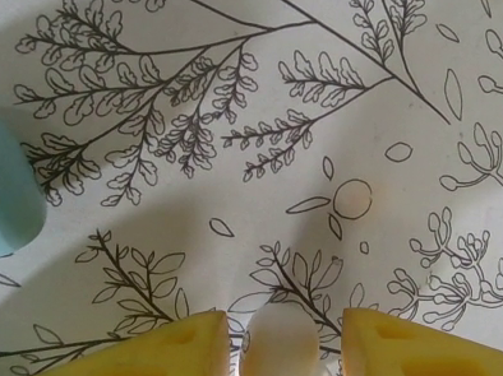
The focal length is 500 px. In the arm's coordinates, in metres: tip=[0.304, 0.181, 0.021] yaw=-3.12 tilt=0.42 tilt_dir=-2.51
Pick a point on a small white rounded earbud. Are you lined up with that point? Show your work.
Small white rounded earbud: pixel (278, 361)
Spot straight below the gripper: (284, 330)
Error right in the image: about -0.002 m
Error up in the image: about -0.005 m
Image right, in the arm's axes = (cos(yaw), sin(yaw)) = (cos(-3.12), sin(-3.12)) = (-1.000, -0.022)
Image up, in the arm's axes = (-sin(yaw), cos(yaw)) = (0.022, -1.000)
Move = error right * image right + error up * image up = -0.002 * (-1.000, -0.022) + (-0.005) * (0.022, -1.000) = (0.002, 0.005) m
Goal = tip + move = (0.304, 0.181) + (0.002, 0.005) = (0.306, 0.186) m
Distance to move = sqrt(0.002^2 + 0.005^2) = 0.005 m
Lined up (within 0.02 m)? 0.005 < 0.02, so yes
